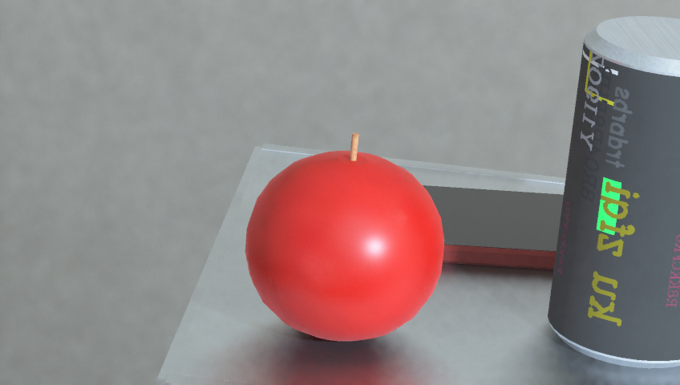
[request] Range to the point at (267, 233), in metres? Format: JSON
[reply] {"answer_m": 0.781}
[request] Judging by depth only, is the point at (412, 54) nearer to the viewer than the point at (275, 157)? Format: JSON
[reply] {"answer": false}
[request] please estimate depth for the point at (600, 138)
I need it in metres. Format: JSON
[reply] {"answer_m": 0.783}
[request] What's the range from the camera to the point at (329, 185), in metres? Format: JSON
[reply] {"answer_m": 0.777}
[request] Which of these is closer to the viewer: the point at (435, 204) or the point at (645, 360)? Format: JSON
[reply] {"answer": "point at (645, 360)"}
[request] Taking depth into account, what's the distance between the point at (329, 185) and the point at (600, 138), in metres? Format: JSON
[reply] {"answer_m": 0.102}
